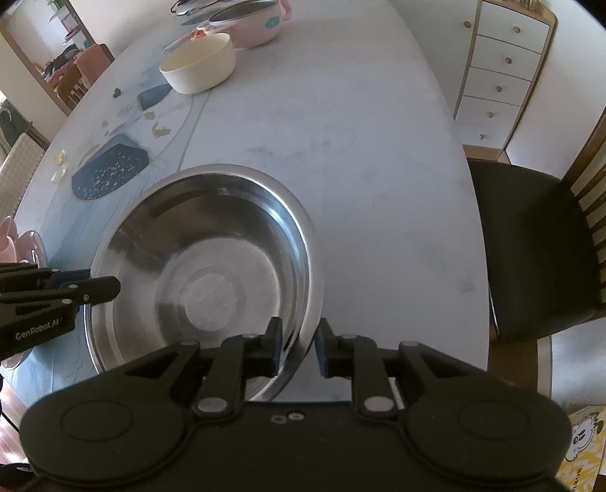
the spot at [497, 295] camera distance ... 46.0cm
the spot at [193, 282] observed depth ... 19.9cm
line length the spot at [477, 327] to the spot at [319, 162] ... 20.1cm
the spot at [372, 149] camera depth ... 25.5cm
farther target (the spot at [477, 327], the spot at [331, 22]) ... the spot at [331, 22]
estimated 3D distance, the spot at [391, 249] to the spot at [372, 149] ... 10.7cm
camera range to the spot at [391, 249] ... 21.5cm
